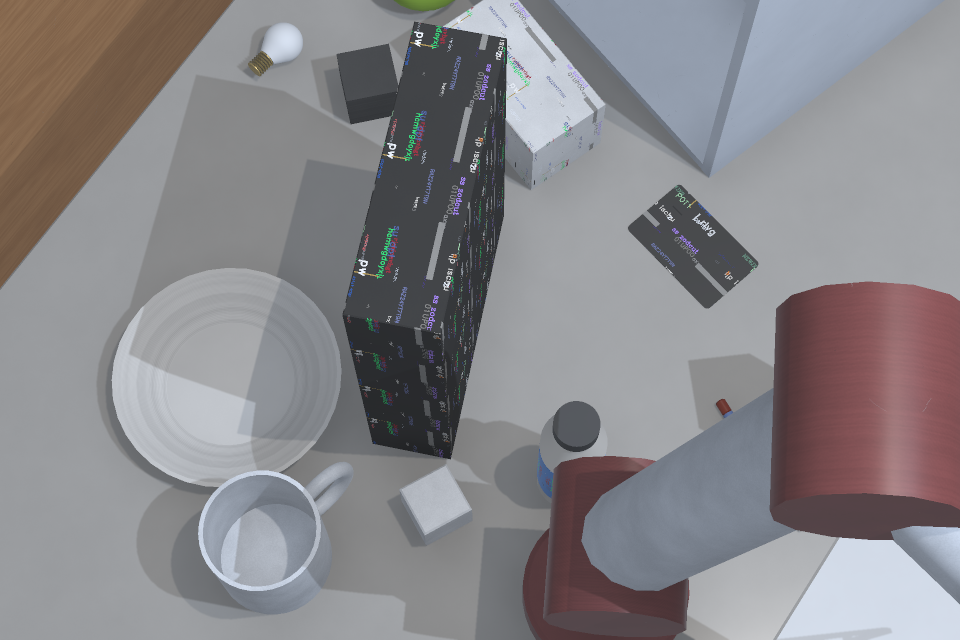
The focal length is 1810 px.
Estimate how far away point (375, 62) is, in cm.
133.5
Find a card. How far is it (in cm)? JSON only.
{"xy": [693, 246], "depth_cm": 132.8}
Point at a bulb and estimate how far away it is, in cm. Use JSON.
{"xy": [277, 47], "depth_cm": 135.5}
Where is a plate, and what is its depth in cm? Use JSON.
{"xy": [226, 376], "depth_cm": 129.4}
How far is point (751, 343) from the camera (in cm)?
130.4
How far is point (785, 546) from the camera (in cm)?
125.5
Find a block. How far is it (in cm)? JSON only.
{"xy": [368, 82], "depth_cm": 133.0}
